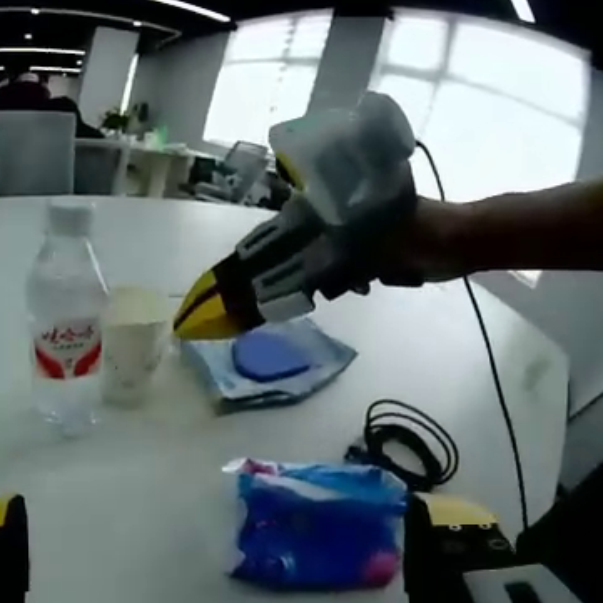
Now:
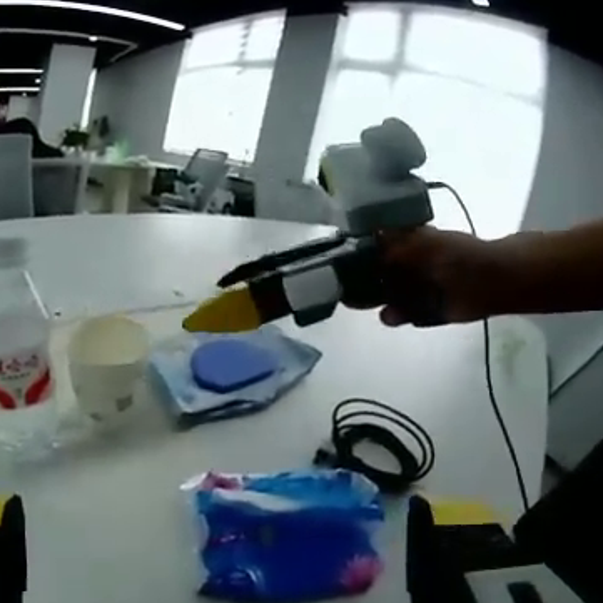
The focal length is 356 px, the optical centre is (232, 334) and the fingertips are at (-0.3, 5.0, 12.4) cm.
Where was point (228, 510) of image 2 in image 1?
[268, 495]
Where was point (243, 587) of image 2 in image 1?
[273, 572]
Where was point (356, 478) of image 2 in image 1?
[386, 475]
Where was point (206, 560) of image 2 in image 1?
[241, 543]
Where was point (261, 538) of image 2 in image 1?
[293, 526]
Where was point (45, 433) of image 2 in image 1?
[88, 407]
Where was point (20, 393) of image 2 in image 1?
[70, 363]
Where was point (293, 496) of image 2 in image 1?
[328, 487]
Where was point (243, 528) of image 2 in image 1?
[274, 515]
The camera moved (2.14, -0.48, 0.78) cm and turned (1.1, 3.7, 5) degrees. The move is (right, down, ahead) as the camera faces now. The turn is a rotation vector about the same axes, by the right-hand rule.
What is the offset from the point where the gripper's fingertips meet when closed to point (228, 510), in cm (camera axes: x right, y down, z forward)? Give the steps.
In image 1: (268, 495)
Lens distortion: too large to triangulate
Estimated depth ≈ 21.0 cm
Right of the camera ≈ -0.3 cm
Down from the camera ≈ 11.3 cm
Offset = (right, down, depth) - fingertips = (-0.3, 11.3, 21.0) - (-0.3, 5.0, 12.4) = (0.0, 6.3, 8.6) cm
Is that point where the fingertips would close? no
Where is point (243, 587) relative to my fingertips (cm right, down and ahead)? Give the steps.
In image 1: (273, 572)
Lens distortion: too large to triangulate
Estimated depth ≈ 18.0 cm
Right of the camera ≈ 0.6 cm
Down from the camera ≈ 15.6 cm
Offset = (right, down, depth) - fingertips = (0.6, 15.6, 18.0) - (-0.3, 5.0, 12.4) = (0.9, 10.6, 5.6) cm
Is that point where the fingertips would close? no
